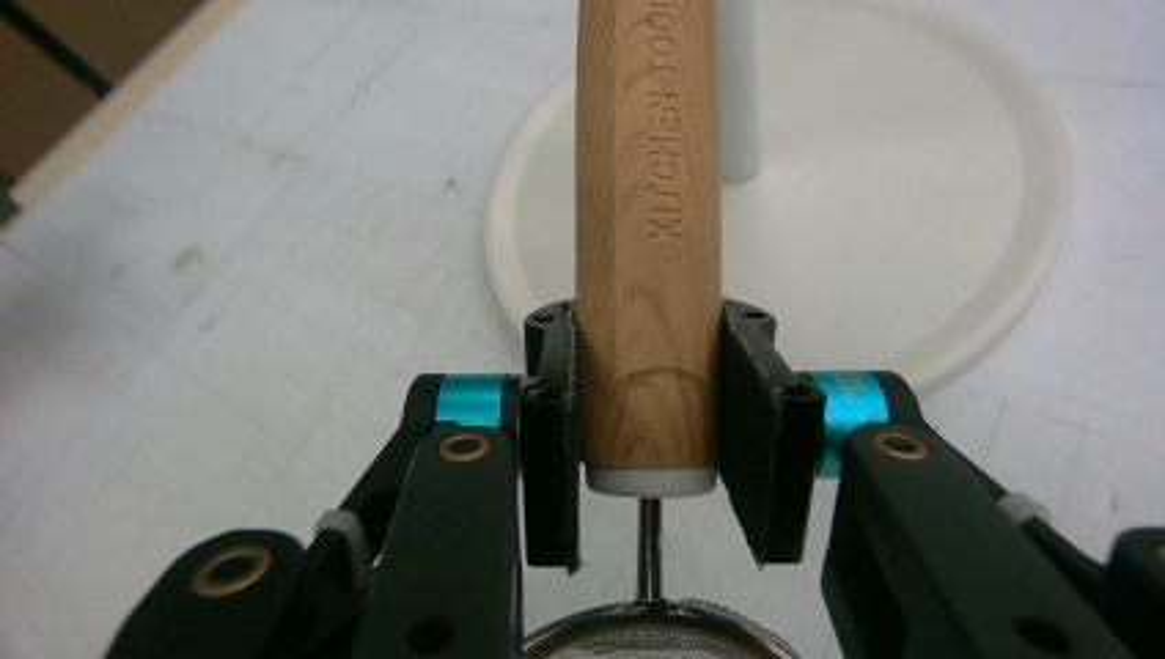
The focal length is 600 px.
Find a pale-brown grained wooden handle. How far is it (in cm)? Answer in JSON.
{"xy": [649, 144], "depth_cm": 9.7}
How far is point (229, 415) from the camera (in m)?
0.257
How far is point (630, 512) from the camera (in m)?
0.187
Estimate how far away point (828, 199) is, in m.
0.206
